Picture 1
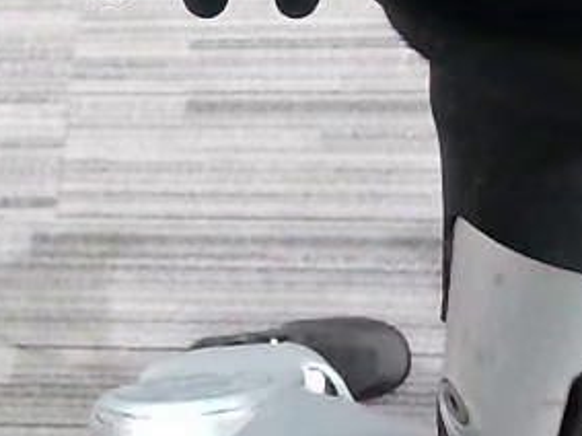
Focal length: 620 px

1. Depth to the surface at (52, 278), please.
Approx. 22.3 inches.
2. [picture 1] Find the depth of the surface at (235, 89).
Approx. 23.6 inches.
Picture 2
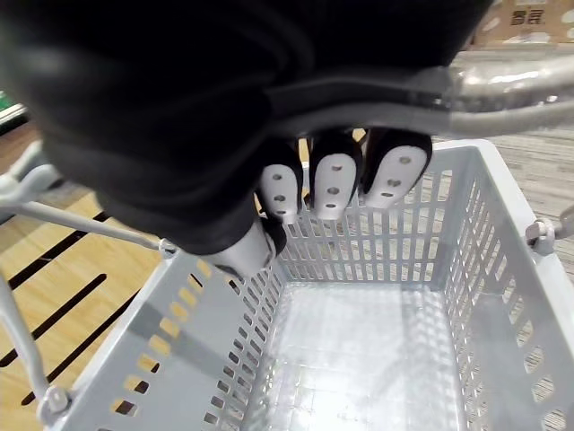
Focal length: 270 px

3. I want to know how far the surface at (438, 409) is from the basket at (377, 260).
Approx. 6.2 inches.
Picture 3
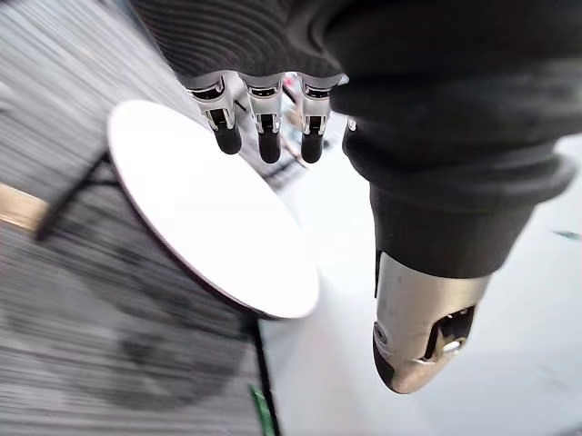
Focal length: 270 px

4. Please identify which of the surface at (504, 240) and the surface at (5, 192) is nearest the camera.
The surface at (504, 240).
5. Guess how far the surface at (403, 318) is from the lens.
Approx. 3.5 inches.
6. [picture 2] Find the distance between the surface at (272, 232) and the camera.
Approx. 4.3 inches.
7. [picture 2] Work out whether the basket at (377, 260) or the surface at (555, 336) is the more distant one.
The basket at (377, 260).
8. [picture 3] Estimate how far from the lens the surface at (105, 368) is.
Approx. 25.5 inches.
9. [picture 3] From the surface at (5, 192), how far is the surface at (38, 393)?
Approx. 19.0 inches.
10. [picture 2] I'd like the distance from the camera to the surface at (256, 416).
Approx. 11.8 inches.
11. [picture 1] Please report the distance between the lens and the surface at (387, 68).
Approx. 23.3 inches.
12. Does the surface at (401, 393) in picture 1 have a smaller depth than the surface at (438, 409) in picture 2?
No.
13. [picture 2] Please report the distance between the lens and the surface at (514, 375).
Approx. 5.7 inches.
